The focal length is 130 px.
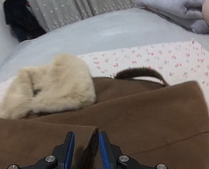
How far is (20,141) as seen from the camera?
0.141m

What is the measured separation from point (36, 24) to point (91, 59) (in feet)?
6.118

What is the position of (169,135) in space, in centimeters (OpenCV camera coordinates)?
(7.3, 5.3, 11.6)

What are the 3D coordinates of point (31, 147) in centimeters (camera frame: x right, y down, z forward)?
(-9.8, 8.5, 13.2)

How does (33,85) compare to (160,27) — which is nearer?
(33,85)

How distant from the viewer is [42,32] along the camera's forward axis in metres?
1.707

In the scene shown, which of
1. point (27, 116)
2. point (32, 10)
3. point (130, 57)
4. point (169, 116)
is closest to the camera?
point (169, 116)

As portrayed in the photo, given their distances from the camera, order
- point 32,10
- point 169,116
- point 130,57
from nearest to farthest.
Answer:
point 169,116, point 130,57, point 32,10

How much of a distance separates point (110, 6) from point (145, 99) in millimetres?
1998

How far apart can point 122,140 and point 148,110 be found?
0.159 feet

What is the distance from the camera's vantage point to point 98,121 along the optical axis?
149 millimetres

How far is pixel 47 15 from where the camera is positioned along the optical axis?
1.655 m

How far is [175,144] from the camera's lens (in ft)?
0.348

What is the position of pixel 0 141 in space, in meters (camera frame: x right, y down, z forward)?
(-0.181, 0.096, 0.144)

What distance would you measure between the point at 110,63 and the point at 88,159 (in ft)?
0.720

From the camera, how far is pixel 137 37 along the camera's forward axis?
35.6 centimetres

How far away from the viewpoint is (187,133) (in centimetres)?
11.1

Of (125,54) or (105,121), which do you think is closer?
(105,121)

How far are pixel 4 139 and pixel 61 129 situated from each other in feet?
0.395

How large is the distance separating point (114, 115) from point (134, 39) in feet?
0.897

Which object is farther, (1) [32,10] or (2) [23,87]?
(1) [32,10]

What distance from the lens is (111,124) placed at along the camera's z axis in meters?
0.144

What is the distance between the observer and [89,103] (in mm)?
175
